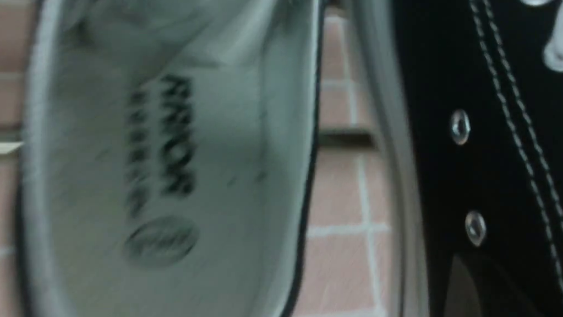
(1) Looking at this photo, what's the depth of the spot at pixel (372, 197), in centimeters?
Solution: 25.5
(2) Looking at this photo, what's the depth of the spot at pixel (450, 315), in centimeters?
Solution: 11.2
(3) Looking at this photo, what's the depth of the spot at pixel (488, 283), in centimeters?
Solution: 9.7
